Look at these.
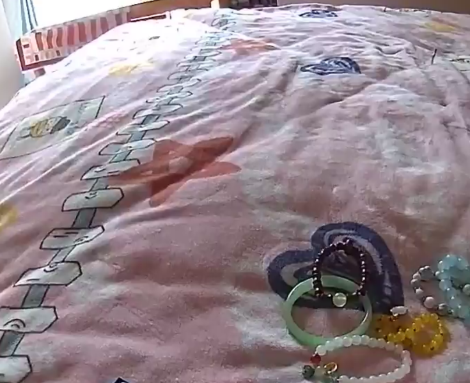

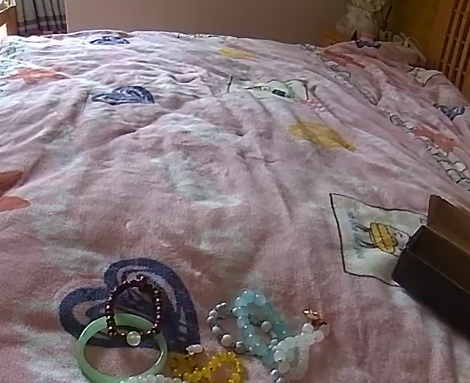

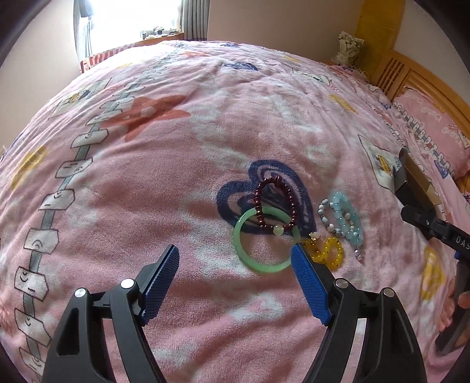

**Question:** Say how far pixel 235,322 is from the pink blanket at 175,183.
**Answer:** approx. 15.9 centimetres

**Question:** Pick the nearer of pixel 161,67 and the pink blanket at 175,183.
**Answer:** the pink blanket at 175,183

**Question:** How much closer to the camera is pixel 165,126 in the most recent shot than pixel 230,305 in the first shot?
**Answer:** 11.4 centimetres

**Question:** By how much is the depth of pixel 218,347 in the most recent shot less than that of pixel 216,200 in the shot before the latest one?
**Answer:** 42.3 centimetres

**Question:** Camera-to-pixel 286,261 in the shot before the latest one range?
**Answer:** approx. 45.8 centimetres

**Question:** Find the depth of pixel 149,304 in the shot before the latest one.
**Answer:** approx. 38.4 centimetres

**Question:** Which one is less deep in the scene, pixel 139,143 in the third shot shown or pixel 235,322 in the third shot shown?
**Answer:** pixel 235,322 in the third shot shown

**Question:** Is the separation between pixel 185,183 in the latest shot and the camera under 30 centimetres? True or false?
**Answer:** true

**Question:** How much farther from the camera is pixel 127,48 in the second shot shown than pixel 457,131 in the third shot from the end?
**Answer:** 67.2 centimetres

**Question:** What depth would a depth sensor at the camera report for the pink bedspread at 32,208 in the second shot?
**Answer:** approx. 46.5 centimetres

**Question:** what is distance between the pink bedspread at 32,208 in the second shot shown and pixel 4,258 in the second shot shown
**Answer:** approx. 8.8 centimetres

